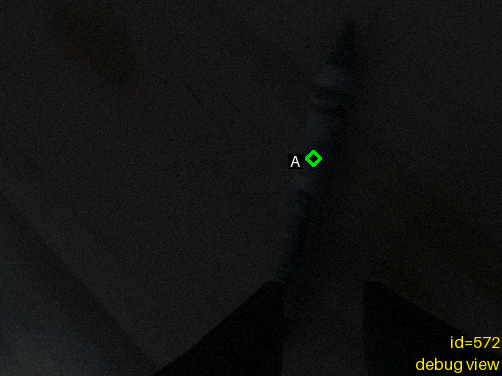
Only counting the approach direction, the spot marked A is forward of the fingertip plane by 12 mm.
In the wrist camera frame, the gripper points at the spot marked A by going up.
